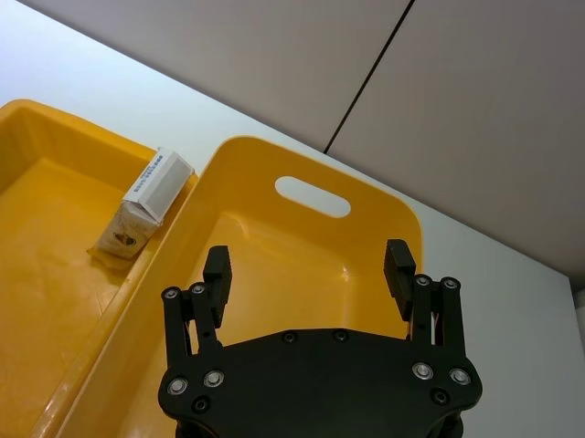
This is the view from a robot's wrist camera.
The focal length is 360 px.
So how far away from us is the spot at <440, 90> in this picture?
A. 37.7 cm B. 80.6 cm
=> A
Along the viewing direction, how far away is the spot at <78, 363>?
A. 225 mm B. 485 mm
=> A
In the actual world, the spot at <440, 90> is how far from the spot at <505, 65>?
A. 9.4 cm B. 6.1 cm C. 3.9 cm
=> B
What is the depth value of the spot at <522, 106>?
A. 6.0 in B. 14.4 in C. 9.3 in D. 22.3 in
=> B
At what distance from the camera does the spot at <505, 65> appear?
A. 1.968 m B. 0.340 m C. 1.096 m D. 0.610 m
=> B
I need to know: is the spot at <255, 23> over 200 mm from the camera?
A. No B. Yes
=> B
